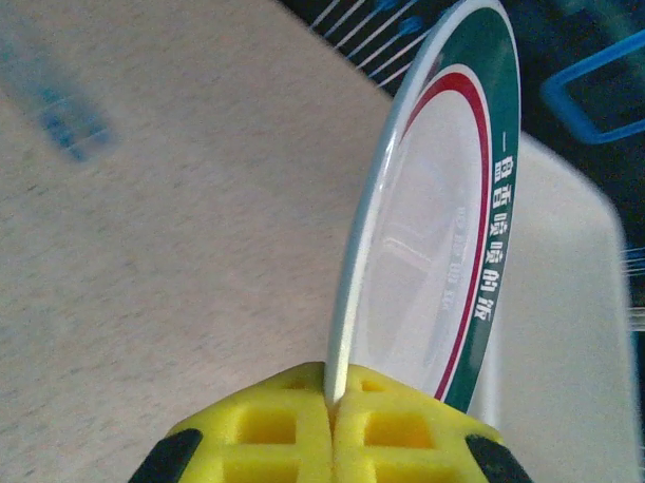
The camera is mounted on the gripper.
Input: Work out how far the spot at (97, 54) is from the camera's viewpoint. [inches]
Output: 12.8 in.
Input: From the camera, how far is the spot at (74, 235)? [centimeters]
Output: 29.5 cm.
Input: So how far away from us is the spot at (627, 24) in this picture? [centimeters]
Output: 37.6 cm.
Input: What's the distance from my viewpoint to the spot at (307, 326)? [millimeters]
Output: 395 mm.
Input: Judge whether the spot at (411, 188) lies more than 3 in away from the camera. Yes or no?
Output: Yes.
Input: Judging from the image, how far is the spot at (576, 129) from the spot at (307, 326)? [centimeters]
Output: 40.6 cm.
